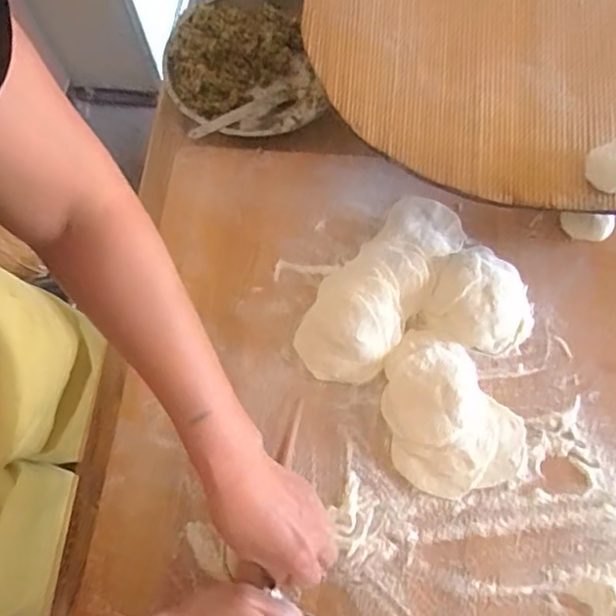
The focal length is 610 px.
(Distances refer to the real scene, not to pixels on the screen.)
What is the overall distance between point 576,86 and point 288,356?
1.252ft

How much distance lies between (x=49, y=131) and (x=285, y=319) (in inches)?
13.16

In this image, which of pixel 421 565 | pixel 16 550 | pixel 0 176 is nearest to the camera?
pixel 0 176

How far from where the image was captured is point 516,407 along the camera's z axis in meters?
0.579

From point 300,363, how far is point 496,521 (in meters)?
0.230

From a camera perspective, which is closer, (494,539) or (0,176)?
(0,176)

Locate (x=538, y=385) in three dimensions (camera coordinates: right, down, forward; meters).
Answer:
(0.222, 0.075, 0.584)

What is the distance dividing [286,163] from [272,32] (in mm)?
190

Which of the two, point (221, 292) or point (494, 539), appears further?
point (221, 292)

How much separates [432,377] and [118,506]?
0.315 metres

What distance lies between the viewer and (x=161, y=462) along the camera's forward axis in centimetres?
57.6

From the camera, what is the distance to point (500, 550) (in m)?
0.535

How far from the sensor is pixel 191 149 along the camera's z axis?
2.272 feet

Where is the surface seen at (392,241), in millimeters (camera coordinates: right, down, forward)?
(89, -70, 636)

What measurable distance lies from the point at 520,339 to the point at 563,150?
18.3cm

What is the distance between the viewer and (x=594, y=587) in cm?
51.7

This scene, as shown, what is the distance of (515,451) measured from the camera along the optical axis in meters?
0.563

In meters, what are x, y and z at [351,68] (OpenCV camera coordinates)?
(0.043, -0.237, 0.602)

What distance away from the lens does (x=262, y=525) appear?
453 millimetres

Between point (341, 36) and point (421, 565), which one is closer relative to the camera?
point (421, 565)

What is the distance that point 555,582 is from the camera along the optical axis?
1.715 ft

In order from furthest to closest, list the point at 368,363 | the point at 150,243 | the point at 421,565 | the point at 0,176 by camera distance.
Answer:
the point at 368,363
the point at 421,565
the point at 150,243
the point at 0,176

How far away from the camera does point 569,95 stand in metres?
0.582
